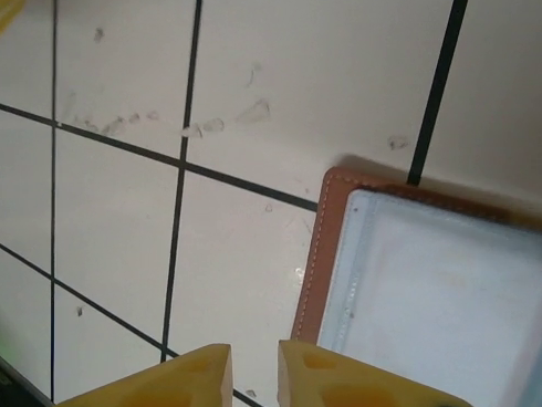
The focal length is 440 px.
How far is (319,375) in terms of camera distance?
0.242 ft

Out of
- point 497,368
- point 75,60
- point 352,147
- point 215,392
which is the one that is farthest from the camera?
point 75,60

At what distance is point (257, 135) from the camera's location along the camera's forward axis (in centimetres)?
17.5

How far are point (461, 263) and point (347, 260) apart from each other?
37 mm

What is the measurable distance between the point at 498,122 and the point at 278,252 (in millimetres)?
91

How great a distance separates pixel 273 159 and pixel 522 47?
3.46 inches

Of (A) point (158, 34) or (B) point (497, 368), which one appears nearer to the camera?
(B) point (497, 368)

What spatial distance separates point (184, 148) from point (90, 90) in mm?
70

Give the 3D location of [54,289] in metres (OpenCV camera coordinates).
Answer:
(-0.140, 0.055, 0.273)

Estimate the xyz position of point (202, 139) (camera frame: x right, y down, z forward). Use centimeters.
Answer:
(-3.0, -2.8, 18.9)

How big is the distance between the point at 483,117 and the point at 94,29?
18.2 cm

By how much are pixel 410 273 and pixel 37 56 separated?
9.04 inches

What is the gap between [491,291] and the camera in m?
0.133

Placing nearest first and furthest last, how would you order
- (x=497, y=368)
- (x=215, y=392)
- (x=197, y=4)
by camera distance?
(x=215, y=392) < (x=497, y=368) < (x=197, y=4)

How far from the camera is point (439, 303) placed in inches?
5.55

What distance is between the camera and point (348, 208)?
152 mm

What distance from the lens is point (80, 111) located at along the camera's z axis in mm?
229

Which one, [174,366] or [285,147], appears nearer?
[174,366]

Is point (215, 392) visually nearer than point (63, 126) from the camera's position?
Yes

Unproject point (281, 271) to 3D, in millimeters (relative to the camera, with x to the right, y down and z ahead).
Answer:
(4, 28, 180)

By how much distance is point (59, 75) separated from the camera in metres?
0.233

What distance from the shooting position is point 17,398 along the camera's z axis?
0.317 meters

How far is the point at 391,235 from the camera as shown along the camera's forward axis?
14.7cm
